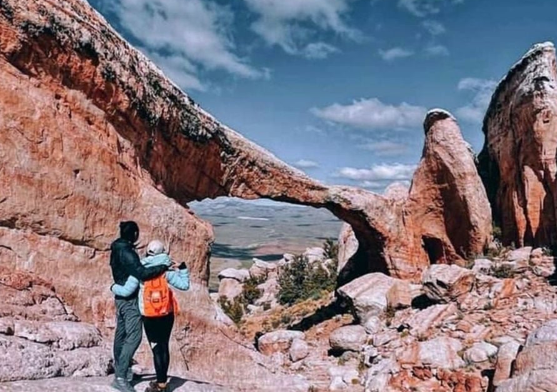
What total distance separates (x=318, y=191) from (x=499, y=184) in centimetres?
896

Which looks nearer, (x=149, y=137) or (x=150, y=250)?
(x=150, y=250)

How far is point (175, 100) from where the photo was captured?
16.0m

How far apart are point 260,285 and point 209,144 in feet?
105

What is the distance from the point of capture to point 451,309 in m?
19.3

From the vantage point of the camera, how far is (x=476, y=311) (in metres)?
18.8

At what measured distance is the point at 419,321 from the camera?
62.9 feet

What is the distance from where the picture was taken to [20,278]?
9886 mm

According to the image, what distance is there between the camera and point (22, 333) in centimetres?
791

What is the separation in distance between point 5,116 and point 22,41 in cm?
183

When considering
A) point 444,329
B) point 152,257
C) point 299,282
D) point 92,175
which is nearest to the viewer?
point 152,257

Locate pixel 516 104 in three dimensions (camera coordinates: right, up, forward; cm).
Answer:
(1027, 396, 2236)

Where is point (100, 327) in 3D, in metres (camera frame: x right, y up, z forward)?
(-3.91, -2.88, 11.29)

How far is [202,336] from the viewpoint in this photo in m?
14.1

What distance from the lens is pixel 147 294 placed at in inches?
258

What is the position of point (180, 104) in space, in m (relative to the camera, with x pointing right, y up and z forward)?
(-3.09, 2.87, 16.25)

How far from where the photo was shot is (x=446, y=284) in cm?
1990

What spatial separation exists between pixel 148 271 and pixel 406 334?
1421 cm

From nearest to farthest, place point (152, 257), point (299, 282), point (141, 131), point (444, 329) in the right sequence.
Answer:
point (152, 257) < point (141, 131) < point (444, 329) < point (299, 282)

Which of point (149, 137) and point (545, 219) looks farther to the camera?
point (545, 219)

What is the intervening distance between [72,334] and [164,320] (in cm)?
295

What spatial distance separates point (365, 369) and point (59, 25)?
45.7 feet

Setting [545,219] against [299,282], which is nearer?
[545,219]
